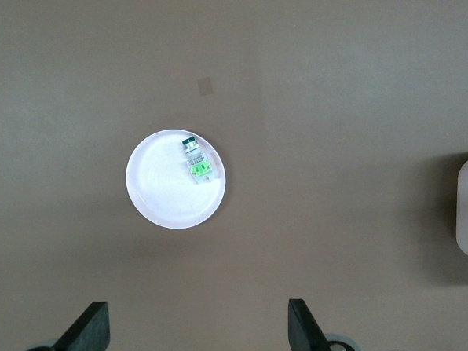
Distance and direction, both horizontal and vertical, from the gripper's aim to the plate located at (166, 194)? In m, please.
left by 0.093 metres / up by 0.021 metres
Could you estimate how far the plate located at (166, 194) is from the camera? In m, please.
0.581 metres
